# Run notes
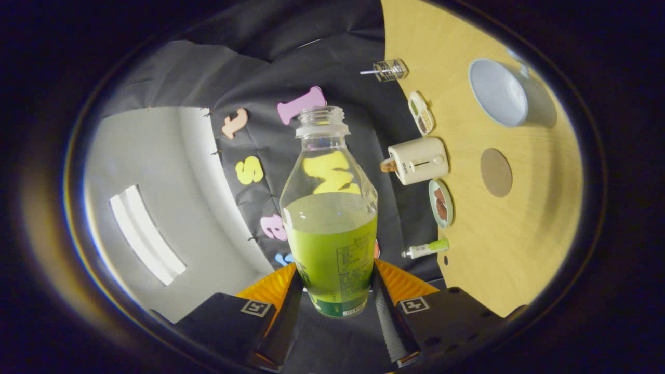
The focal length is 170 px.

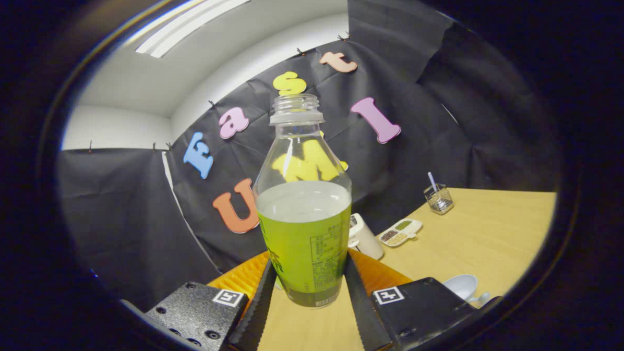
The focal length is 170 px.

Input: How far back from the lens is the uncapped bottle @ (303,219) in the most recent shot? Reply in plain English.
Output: Relative to the camera, the uncapped bottle @ (303,219) in the most recent shot sits at a depth of 3.3 in.
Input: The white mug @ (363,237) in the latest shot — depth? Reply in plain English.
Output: The white mug @ (363,237) in the latest shot is at a depth of 17.9 in.
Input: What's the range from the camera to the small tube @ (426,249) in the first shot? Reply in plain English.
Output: From the lens, the small tube @ (426,249) in the first shot is about 25.0 in away.
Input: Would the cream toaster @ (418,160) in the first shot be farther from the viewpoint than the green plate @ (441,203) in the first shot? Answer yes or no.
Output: No
